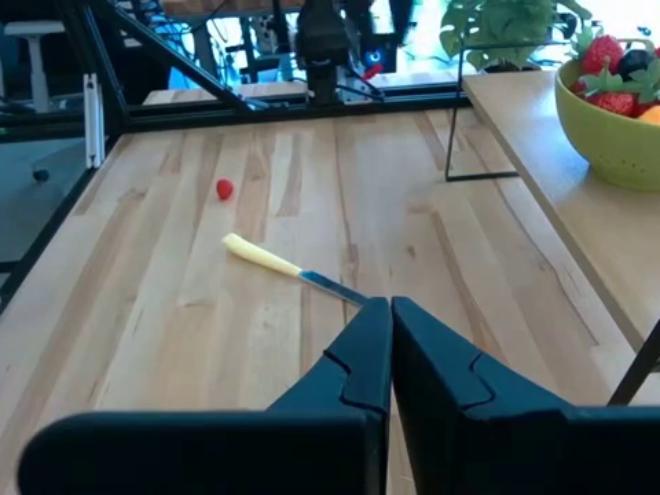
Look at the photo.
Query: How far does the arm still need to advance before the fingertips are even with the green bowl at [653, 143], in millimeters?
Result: 187 millimeters.
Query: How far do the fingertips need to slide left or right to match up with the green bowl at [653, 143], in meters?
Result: Right 0.176 meters.
